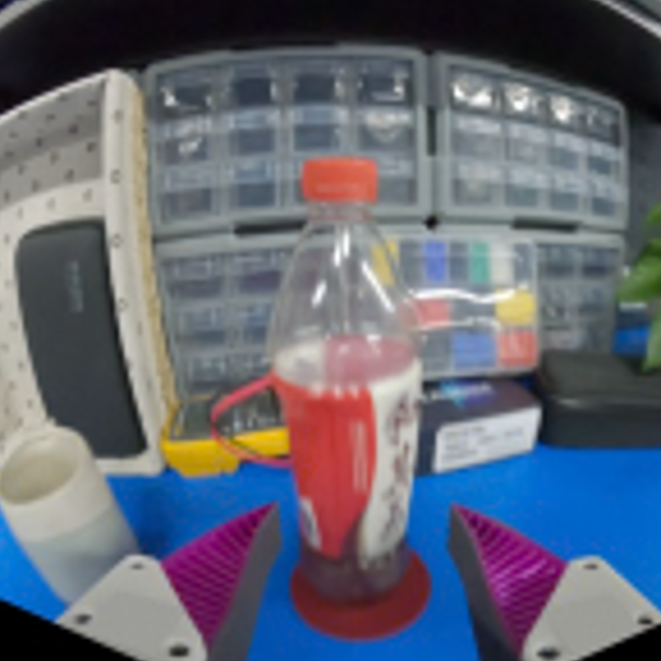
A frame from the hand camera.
[INFO] distance from camera to the small red coaster-like disc at (360, 603): 191 millimetres
[INFO] camera-to-pale cup at (61, 511) distance: 151 millimetres
[INFO] spatial distance the pale cup at (61, 511) to the small red coaster-like disc at (360, 603): 172 millimetres
